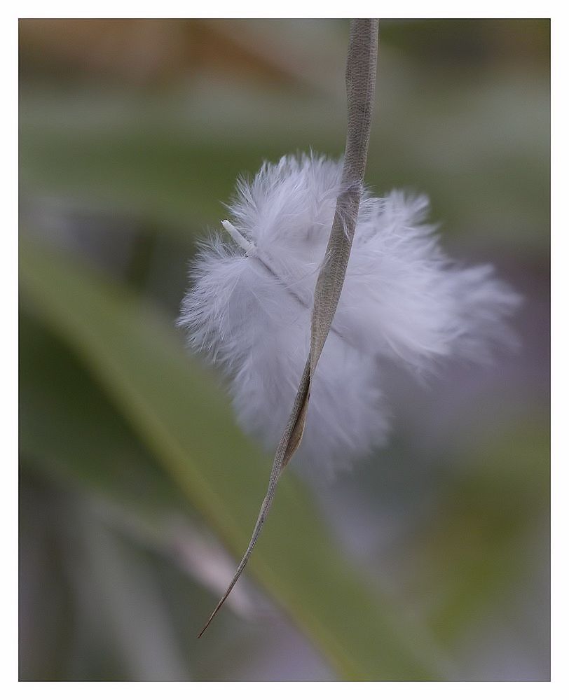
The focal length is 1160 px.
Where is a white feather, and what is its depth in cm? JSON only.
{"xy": [366, 318], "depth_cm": 14.2}
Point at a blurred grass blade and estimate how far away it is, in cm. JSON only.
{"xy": [223, 468], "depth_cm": 17.2}
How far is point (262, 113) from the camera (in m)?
0.214
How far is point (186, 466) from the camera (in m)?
0.167
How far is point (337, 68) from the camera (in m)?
0.231
